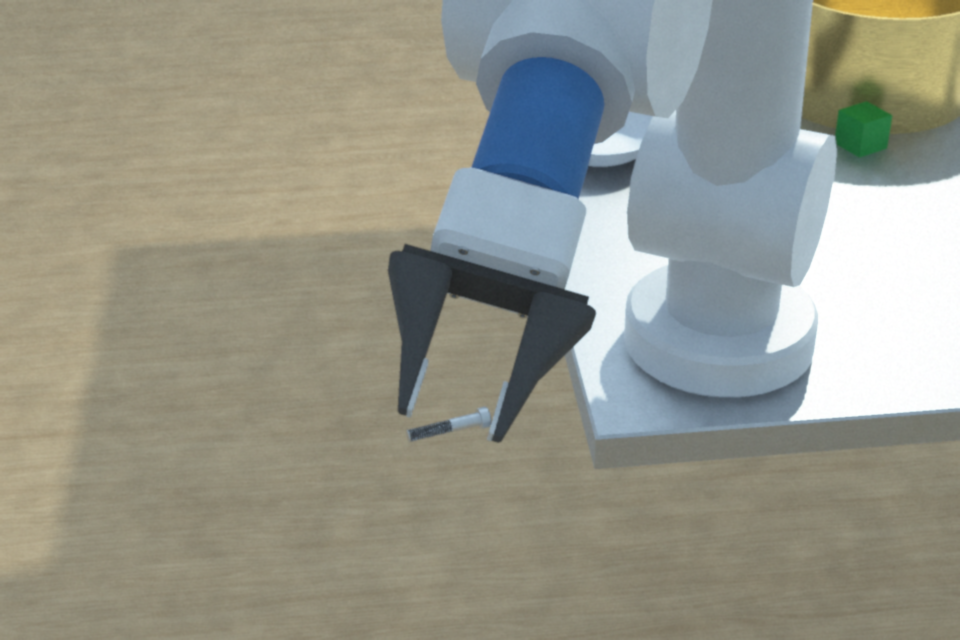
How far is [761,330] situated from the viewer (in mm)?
1018

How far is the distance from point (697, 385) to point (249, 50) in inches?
97.78

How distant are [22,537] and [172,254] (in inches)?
29.06

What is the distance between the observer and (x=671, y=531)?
1937 millimetres

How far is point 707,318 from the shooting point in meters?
1.007

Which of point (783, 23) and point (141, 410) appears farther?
point (141, 410)

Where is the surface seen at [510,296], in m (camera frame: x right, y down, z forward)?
(0.014, -0.011, 0.663)

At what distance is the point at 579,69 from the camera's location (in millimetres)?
714

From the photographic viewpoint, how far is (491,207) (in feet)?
2.168

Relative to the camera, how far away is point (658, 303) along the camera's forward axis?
1.049m

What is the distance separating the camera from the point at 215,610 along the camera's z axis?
1.828 metres

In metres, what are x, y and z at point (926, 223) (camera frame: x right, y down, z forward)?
(0.377, -0.081, 1.207)

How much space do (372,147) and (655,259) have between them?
5.849ft

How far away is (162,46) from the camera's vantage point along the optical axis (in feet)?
10.908

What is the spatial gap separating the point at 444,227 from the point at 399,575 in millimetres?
1283

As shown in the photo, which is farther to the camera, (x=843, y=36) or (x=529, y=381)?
(x=843, y=36)

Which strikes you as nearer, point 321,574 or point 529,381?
point 529,381

